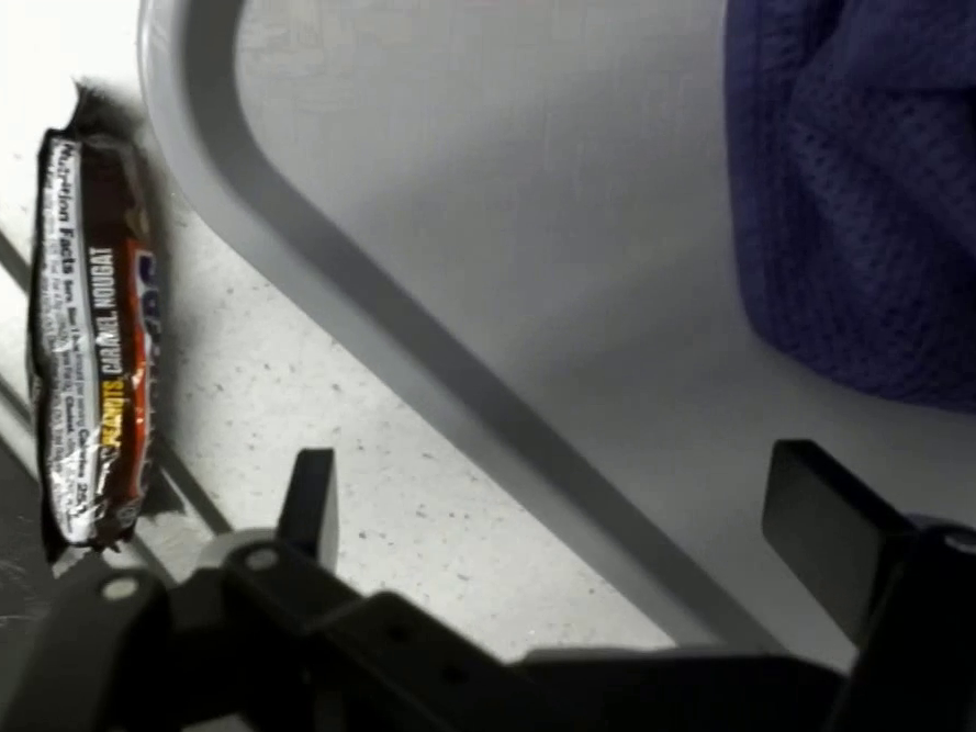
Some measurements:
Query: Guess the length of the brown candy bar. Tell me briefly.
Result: I make the brown candy bar about 128 millimetres.
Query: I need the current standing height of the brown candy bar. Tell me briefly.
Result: It stands 32 millimetres high.
